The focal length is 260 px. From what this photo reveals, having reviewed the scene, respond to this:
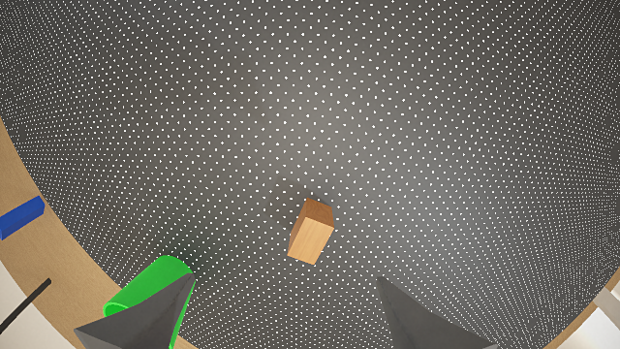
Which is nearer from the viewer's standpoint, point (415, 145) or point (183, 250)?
point (415, 145)

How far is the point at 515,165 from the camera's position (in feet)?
0.78

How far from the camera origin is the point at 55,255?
1.46 metres

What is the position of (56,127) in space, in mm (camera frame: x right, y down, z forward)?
(-347, -64, 232)

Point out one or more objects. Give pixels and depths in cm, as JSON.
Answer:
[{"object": "block", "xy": [311, 231], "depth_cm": 21.6}]

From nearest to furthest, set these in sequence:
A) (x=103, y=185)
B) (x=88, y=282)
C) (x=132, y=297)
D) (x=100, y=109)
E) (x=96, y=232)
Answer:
(x=132, y=297) < (x=100, y=109) < (x=103, y=185) < (x=96, y=232) < (x=88, y=282)

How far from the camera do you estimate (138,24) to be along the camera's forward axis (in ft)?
0.65

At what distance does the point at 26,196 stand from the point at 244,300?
2586mm

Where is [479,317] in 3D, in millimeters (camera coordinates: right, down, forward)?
(272, 230, 313)

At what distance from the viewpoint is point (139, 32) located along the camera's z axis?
0.20 metres

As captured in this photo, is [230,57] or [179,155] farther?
[179,155]

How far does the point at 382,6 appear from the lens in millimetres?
195

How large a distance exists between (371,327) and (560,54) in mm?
442

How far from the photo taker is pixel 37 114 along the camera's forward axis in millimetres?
226

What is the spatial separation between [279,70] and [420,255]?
0.814 ft

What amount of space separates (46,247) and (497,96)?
2977 millimetres

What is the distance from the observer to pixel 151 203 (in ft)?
0.85

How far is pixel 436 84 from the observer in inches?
8.50
